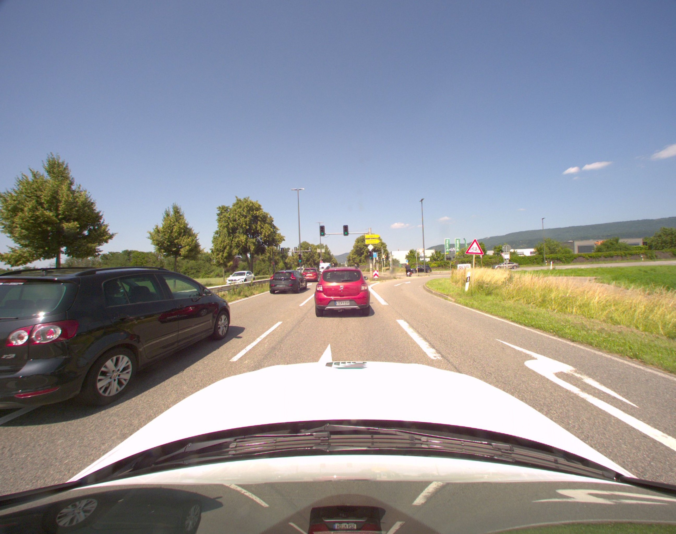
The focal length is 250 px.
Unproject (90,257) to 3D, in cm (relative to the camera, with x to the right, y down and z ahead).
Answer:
(-1967, -60, 1973)

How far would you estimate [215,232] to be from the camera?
170 ft

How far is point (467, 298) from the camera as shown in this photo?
1074 cm

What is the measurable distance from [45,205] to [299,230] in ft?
73.3

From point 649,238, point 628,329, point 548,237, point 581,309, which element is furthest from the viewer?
point 548,237

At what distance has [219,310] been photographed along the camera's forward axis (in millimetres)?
5622

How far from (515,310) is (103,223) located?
28445mm

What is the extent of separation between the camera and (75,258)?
64.7 feet

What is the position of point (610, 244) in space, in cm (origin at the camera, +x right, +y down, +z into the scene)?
(5905, -450, 5572)

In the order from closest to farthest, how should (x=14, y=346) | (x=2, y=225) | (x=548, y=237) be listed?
(x=14, y=346)
(x=2, y=225)
(x=548, y=237)

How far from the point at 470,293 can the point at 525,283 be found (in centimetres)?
212

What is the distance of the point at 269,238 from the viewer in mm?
52649

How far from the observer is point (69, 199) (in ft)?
58.8

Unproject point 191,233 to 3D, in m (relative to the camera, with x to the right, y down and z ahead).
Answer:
(-19.08, -4.03, 31.95)

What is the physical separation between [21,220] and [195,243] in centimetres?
1558

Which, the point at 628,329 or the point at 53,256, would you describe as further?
the point at 53,256

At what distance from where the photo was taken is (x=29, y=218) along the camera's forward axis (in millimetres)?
16497

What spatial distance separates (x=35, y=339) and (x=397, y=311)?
25.6 ft

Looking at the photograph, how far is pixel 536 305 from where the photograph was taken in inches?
341

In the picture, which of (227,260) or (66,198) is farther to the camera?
(227,260)

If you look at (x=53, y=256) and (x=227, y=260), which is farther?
(x=227, y=260)

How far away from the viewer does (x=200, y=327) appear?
474 cm

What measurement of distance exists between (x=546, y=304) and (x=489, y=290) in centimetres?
261
